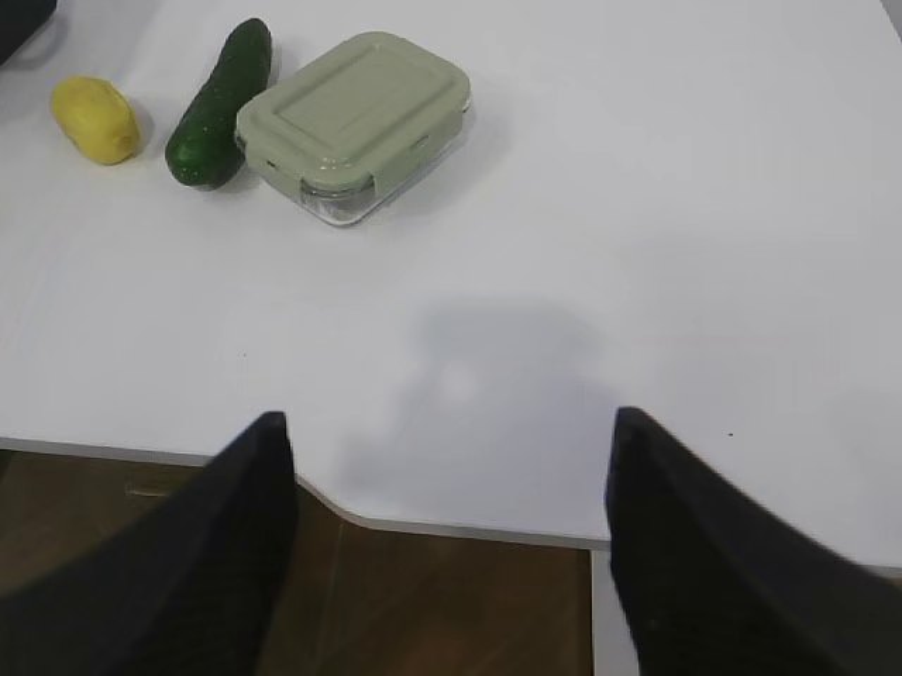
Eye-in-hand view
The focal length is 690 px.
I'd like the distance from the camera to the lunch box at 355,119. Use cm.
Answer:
42.2 cm
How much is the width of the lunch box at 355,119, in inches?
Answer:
5.6 in
